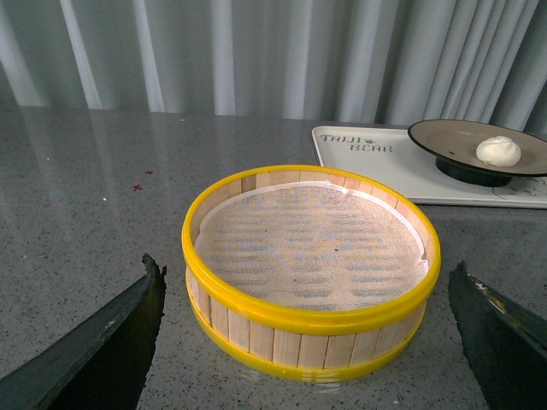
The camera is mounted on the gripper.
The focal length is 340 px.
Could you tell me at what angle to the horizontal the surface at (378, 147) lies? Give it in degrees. ~1 deg
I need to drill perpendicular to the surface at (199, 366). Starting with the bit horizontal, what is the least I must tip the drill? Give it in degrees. ~90 deg
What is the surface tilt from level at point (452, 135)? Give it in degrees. ~23 deg
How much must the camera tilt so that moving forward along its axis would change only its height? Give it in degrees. ~58 deg
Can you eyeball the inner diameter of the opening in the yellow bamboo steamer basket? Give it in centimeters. ~21.3cm
